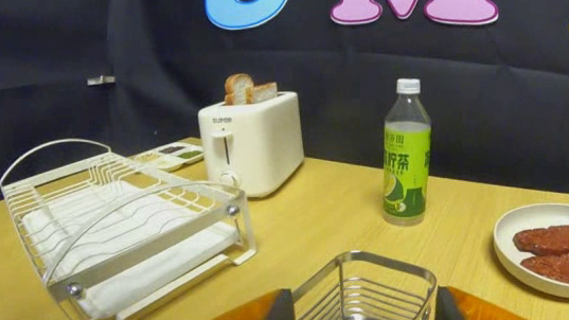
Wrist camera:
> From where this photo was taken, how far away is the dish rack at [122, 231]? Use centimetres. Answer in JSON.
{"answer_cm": 44.7}
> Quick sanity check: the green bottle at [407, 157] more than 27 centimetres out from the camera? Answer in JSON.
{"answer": true}
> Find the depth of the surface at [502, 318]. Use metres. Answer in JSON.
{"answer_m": 0.095}
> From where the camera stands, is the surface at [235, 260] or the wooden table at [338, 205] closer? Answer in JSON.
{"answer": "surface at [235, 260]"}
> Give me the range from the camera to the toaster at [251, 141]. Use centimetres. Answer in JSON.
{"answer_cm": 51.4}
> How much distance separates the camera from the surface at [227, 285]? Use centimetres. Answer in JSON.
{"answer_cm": 35.2}
